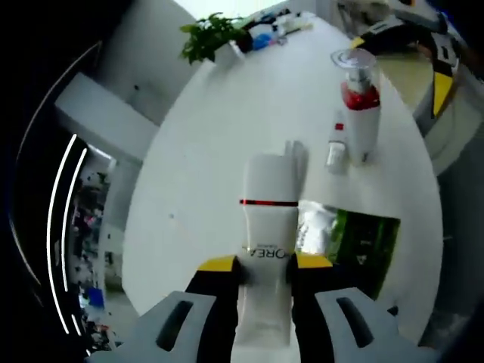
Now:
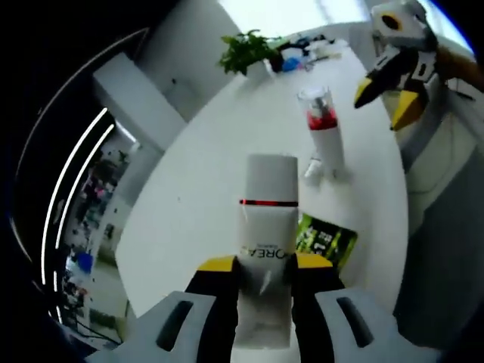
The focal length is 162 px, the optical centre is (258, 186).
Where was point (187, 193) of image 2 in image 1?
[180, 207]
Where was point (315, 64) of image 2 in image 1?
[287, 38]
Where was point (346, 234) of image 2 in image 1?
[390, 223]
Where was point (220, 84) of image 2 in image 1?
[186, 77]
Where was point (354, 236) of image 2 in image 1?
[396, 223]
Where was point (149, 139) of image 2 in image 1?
[124, 153]
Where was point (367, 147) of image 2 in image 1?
[381, 120]
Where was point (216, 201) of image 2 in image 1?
[219, 211]
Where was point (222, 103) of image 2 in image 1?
[193, 96]
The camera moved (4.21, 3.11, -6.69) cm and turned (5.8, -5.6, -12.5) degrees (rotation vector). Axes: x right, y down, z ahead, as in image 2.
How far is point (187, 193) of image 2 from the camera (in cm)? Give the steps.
In image 1: (180, 207)
Lens distortion: too large to triangulate
Depth by eye ≈ 48.1 cm
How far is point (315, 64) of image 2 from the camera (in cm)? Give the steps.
In image 1: (287, 38)
Lens distortion: too large to triangulate
Depth by eye ≈ 63.0 cm
